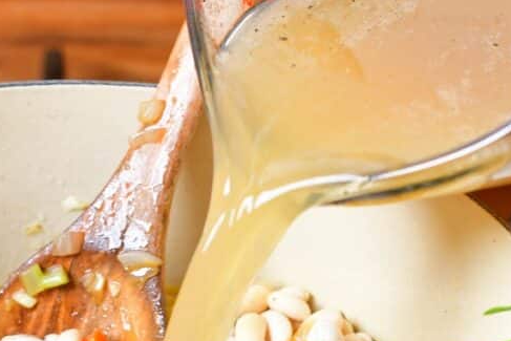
Report the depth value at the wooden spoon at 115,233. Roughly is fine. 60cm
Checking: how far is the wooden spoon handle at 148,167 from my camera right now? Roughly is fine. 60cm
how wide is the wooden spoon handle at 148,167, more than 3cm? Answer yes or no. no
